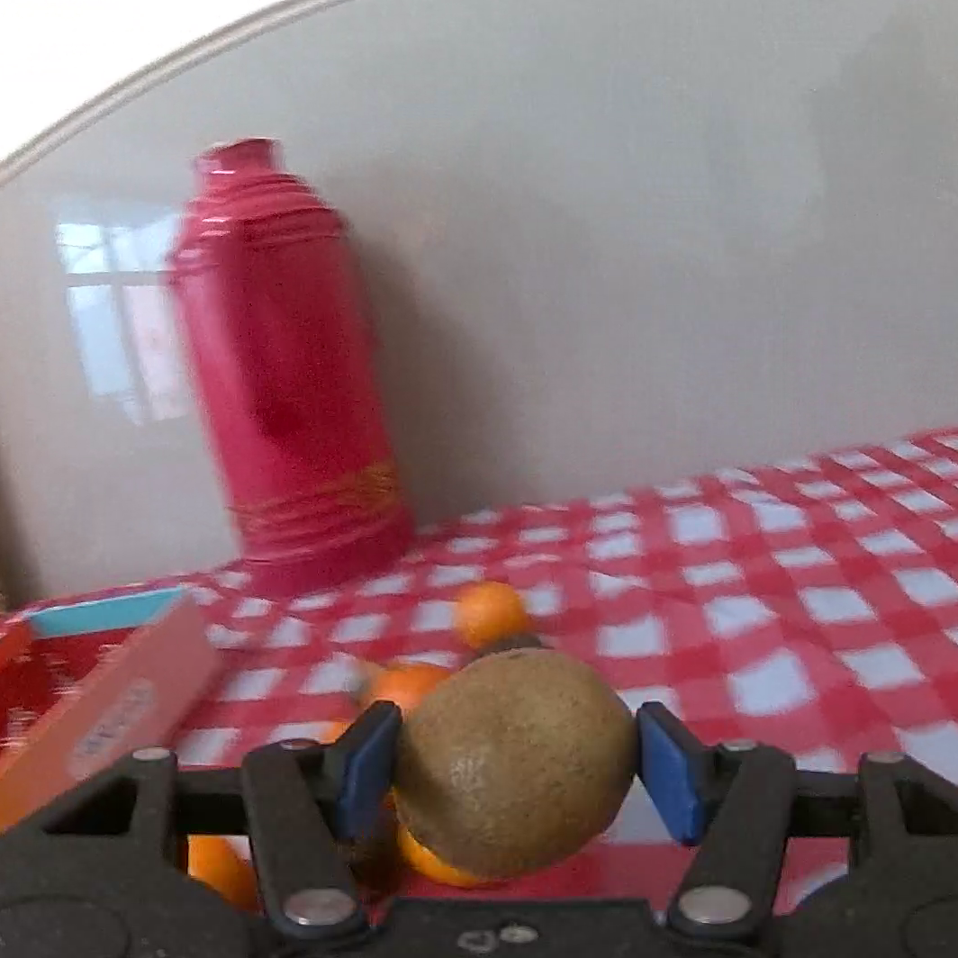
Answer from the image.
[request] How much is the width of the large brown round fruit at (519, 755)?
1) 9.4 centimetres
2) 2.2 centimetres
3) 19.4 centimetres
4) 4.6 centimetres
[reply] 4
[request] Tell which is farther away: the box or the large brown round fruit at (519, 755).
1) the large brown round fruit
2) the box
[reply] 2
